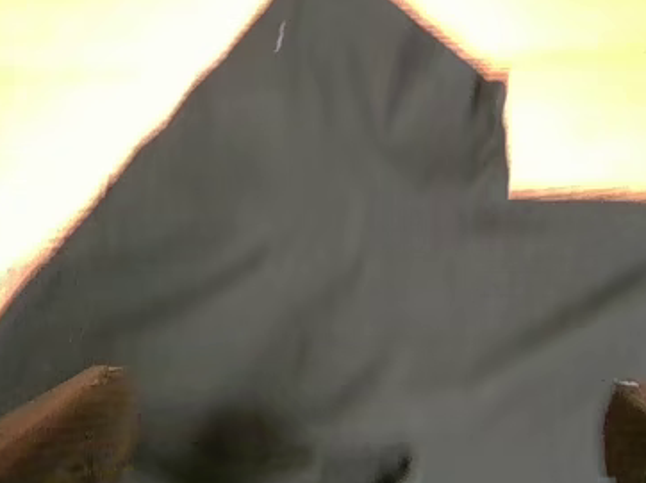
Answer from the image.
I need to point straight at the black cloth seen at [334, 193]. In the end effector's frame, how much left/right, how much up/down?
left by 1.8 cm, down by 5.8 cm

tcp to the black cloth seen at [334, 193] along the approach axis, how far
19.7 cm

